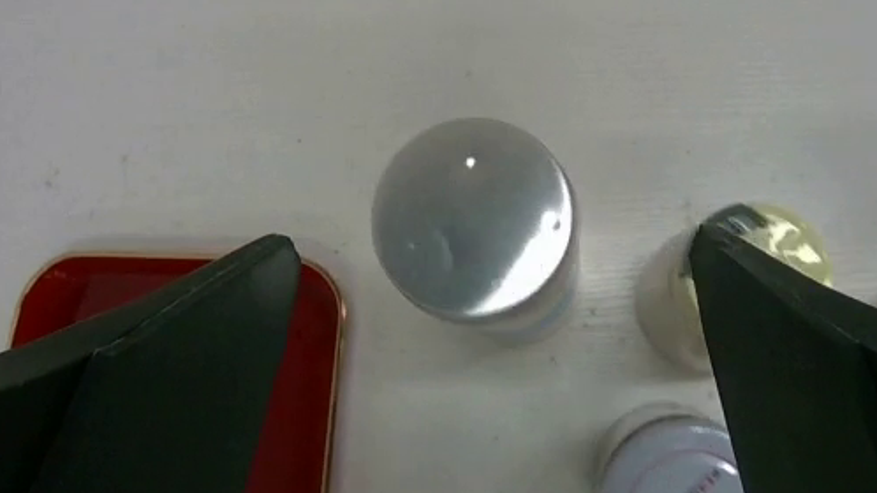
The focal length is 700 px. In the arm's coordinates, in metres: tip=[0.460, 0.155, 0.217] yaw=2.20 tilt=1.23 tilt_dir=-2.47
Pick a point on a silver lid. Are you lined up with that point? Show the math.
Silver lid: at (474, 205)
Going straight down, the gripper lands at: (515, 280)
Error right in the picture ≈ -0.011 m
Error up in the picture ≈ 0.021 m
Picture right, in the arm's axes = (cos(yaw), sin(yaw)) = (cos(2.20), sin(2.20)) = (-0.589, 0.808)
Picture up, in the arm's axes = (-sin(yaw), cos(yaw)) = (-0.808, -0.589)
Move = error right · picture right + error up · picture up = -0.011 · (-0.589, 0.808) + 0.021 · (-0.808, -0.589) = (-0.010, -0.021) m
Target = tip + move = (0.460, 0.155) + (-0.010, -0.021) = (0.450, 0.134) m
Distance to move = √((-0.010)² + (-0.021)²) = 0.023 m
Lined up (within 0.02 m)? 0.023 ≥ 0.02, so no
